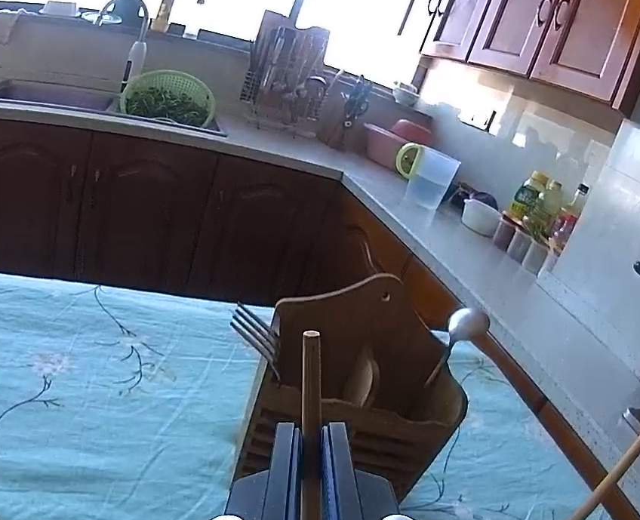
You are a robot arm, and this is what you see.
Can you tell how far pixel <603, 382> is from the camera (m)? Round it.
0.6 meters
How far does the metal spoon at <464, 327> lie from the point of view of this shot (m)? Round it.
0.4 meters
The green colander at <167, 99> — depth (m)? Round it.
1.5 meters
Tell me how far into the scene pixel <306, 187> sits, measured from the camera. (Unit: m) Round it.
1.4 meters
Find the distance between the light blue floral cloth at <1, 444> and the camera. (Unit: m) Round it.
0.3 meters
